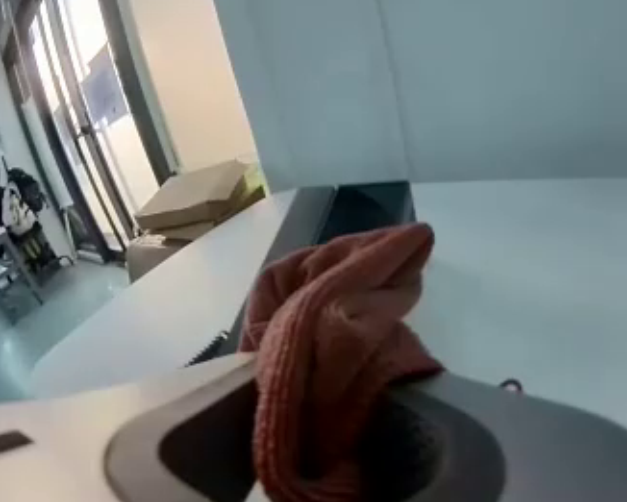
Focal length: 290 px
- How far is it from the surface at 129,2 over to the surface at 62,77 (centimeters)?
- 93.9cm
- I want the one farther from the camera, the surface at 287,110 or the surface at 237,116.
- the surface at 237,116
- For the surface at 129,2 and the surface at 62,77, whose distance to the camera is larger?
- the surface at 62,77
- Need depth of the surface at 83,216 from the camera. In centimeters, please.
- 213.9cm
- Roughly how far is the surface at 287,110 from the surface at 449,70 in the actual scene (centimeters)?
- 36.2cm
- How much is the distance from the surface at 83,216 to the surface at 83,10 (centimeters)?
- 170.0cm
